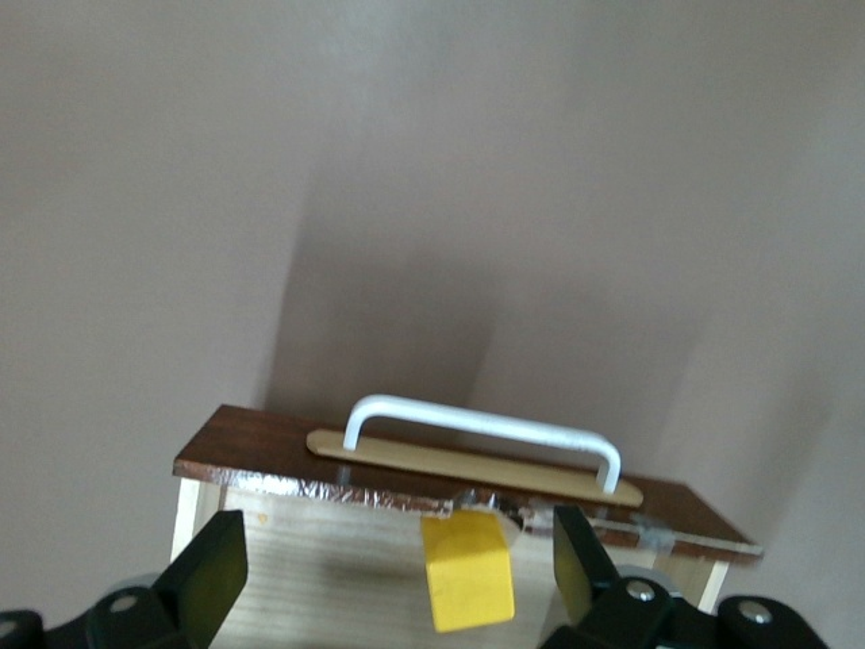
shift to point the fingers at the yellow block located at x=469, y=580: Right by 31 mm, down by 102 mm.
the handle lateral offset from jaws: Right by 51 mm.
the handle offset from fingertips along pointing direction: 136 mm.
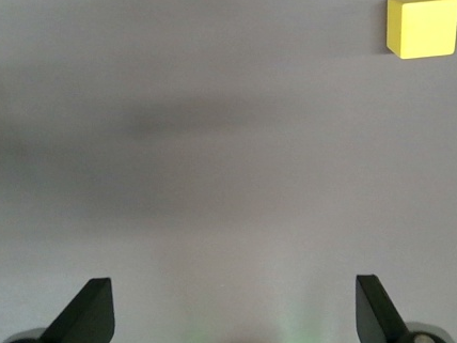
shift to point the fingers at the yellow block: Right by 155 mm, up by 136 mm.
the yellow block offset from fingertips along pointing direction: 217 mm.
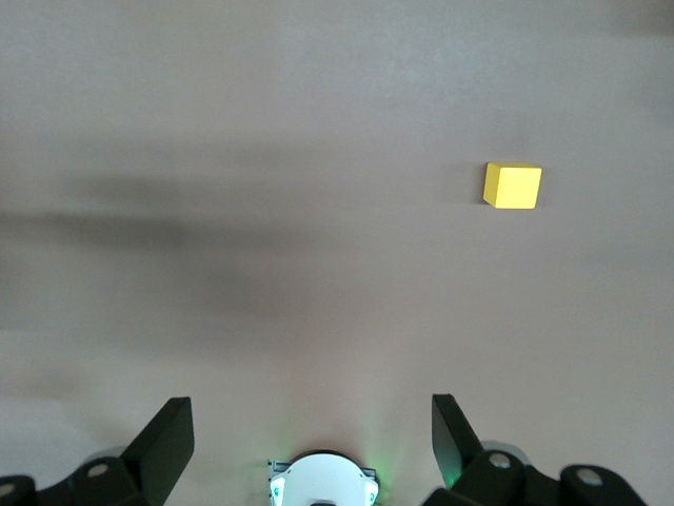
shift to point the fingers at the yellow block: Right by 221 mm, up by 105 mm.
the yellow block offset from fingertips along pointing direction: 338 mm.
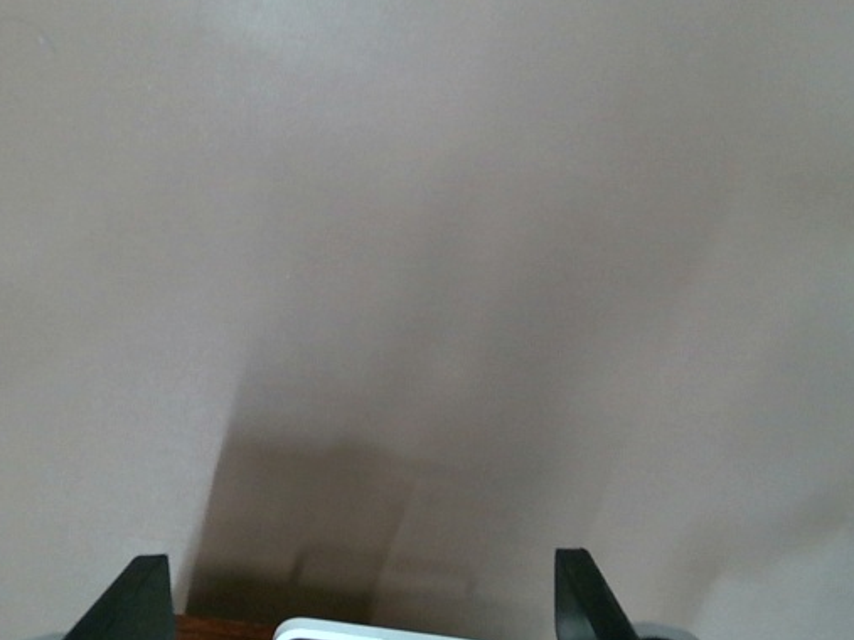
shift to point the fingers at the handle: Left by 47 mm, down by 184 mm.
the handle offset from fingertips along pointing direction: 268 mm.
